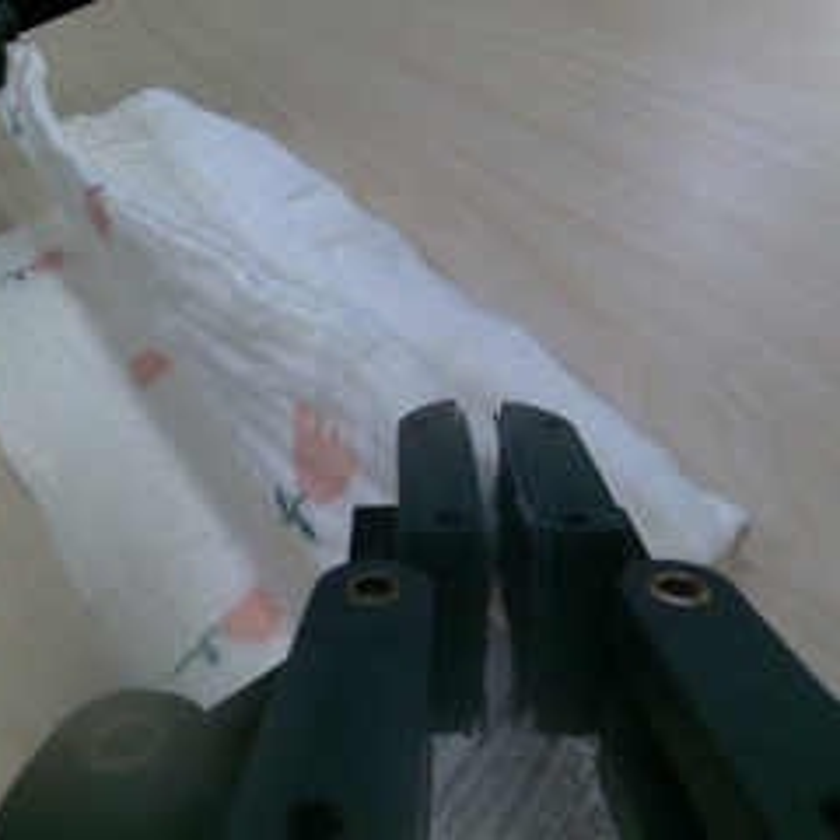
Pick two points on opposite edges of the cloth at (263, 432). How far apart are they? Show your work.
Real size ≈ 13.9 cm
Edges: (105, 636), (407, 250)
Size in the image = √((407 - 105)² + (636 - 250)²) = 490 px
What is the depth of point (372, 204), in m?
0.283
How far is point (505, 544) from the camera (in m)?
0.087
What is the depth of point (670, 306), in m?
0.222
